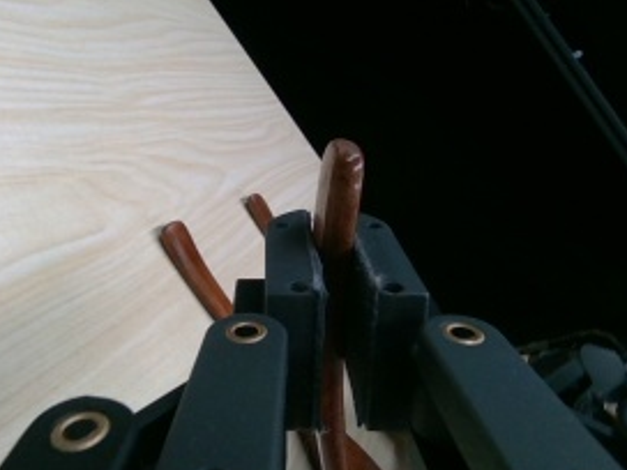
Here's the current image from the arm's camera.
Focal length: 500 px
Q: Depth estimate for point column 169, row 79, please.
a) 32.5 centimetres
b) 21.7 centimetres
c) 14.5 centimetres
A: a)
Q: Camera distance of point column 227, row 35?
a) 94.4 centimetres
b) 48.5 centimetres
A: b)
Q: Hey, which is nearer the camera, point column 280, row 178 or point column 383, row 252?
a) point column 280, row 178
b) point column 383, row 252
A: b)
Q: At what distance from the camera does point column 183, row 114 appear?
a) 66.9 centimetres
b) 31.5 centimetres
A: b)
